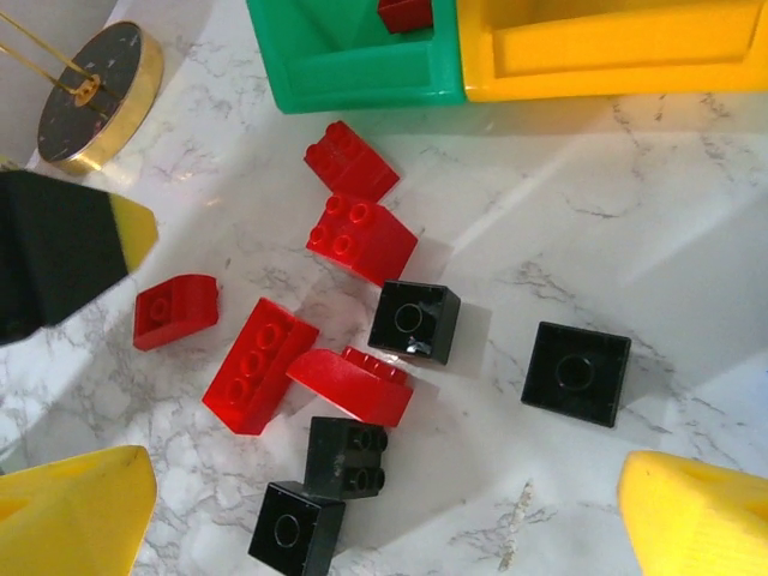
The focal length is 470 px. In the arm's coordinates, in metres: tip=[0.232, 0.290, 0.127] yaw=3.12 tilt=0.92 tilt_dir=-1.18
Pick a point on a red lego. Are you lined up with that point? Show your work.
Red lego: pixel (249, 387)
Spot straight below the gripper: (520, 480)
Offset right in the image: about -0.127 m
Offset up in the image: about 0.043 m
Image right, in the arm's axes = (cos(yaw), sin(yaw)) = (cos(3.12), sin(3.12)) = (-1.000, 0.022)
Image up, in the arm's axes = (-sin(yaw), cos(yaw)) = (-0.022, -1.000)
Move = offset right * image right + offset up * image up = -0.127 * (-1.000, 0.022) + 0.043 * (-0.022, -1.000) = (0.126, -0.046) m
New position = tip + move = (0.232, 0.290) + (0.126, -0.046) = (0.358, 0.244) m
Length of the move = sqrt(0.126^2 + (-0.046)^2) = 0.134 m
Lined up (within 0.02 m)? 0.134 >= 0.02, so no
